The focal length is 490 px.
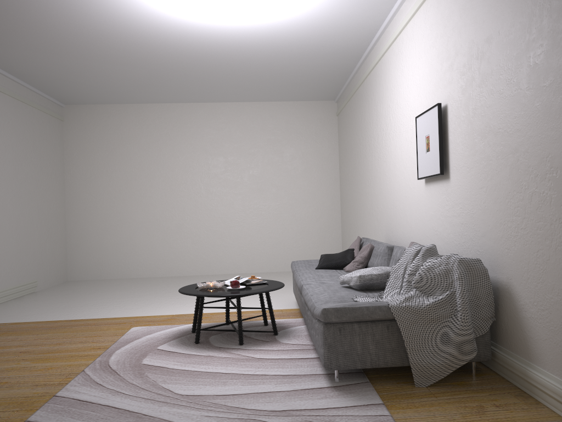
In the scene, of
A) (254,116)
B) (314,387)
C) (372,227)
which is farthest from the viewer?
(254,116)

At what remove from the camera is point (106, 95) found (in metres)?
8.31

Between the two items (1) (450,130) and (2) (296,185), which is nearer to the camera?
(1) (450,130)

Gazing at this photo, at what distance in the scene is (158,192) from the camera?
29.6 ft

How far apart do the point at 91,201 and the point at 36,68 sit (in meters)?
2.82

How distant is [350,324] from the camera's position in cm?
300

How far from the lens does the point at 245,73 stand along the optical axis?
24.0 feet

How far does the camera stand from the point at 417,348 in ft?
9.68

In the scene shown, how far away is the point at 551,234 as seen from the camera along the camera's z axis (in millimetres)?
2528

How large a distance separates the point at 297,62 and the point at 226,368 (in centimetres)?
474

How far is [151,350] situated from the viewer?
154 inches

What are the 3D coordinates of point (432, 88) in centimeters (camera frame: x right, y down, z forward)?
(114, -106, 418)

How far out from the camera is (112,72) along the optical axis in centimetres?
705

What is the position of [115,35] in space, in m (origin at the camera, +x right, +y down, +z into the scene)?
(-2.15, -2.03, 5.64)

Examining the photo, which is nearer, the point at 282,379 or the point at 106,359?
the point at 282,379

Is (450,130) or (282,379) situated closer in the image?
(282,379)

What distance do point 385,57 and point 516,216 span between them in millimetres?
3359

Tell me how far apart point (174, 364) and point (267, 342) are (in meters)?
0.83

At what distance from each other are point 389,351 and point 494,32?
2.10m

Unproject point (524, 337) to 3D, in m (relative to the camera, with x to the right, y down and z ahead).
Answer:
(1.30, 0.73, 2.83)

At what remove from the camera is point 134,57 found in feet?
21.1

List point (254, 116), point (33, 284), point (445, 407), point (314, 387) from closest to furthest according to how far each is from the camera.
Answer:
point (445, 407) < point (314, 387) < point (33, 284) < point (254, 116)

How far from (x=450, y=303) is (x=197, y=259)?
264 inches
